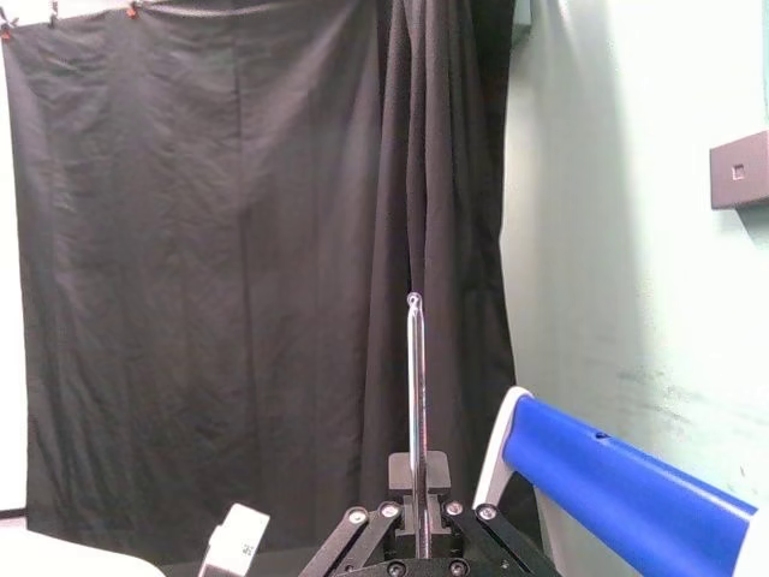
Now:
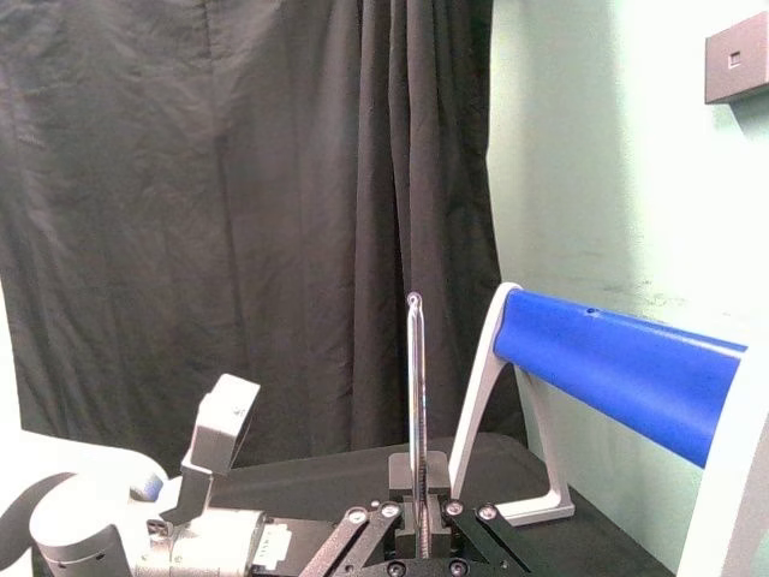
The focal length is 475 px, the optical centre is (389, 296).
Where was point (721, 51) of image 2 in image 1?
[725, 162]
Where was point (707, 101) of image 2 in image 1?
[713, 206]
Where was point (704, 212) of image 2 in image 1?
[716, 310]
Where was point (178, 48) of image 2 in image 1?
[210, 128]
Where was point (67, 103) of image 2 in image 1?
[104, 175]
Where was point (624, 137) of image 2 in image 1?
[634, 229]
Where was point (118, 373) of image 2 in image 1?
[127, 435]
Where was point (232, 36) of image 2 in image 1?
[261, 119]
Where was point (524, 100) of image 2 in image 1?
[537, 184]
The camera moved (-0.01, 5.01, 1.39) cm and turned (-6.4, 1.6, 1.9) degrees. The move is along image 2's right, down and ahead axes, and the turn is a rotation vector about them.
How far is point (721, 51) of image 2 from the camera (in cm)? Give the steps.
Match in image 1: (725, 162)
Lens distortion: small
With the camera's turn undone = (725, 162) rotated by (6.4, -1.6, -1.9) degrees = (713, 95)
Disparity in y = 95 - 51 = 44 px
Pixels from centre = 95 - 296 = -201 px
Depth = (focal length × move down - pixels from centre × move ahead) / disparity = (475 × 5.01 - (-201) × 1.39) / 44 = (2379.75 - (-279.39)) / 44 = 2659.14 / 44 = 60.4 cm
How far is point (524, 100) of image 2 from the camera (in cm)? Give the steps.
Match in image 1: (537, 184)
Lens distortion: small
With the camera's turn undone = (537, 184) rotated by (6.4, -1.6, -1.9) degrees = (523, 123)
Disparity in y = 123 - 100 = 23 px
Pixels from centre = 123 - 296 = -173 px
Depth = (focal length × move down - pixels from centre × move ahead) / disparity = (475 × 5.01 - (-173) × 1.39) / 23 = (2379.75 - (-240.47)) / 23 = 2620.22 / 23 = 113.9 cm
